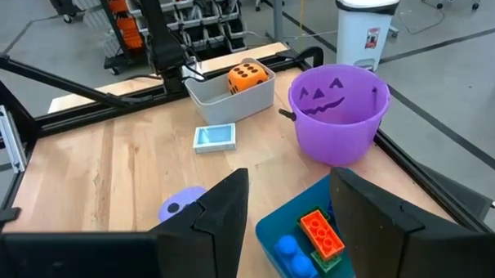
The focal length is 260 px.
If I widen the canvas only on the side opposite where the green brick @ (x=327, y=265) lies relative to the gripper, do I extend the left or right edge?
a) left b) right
a
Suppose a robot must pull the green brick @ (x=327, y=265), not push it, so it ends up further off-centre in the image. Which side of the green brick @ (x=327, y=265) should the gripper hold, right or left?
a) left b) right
b
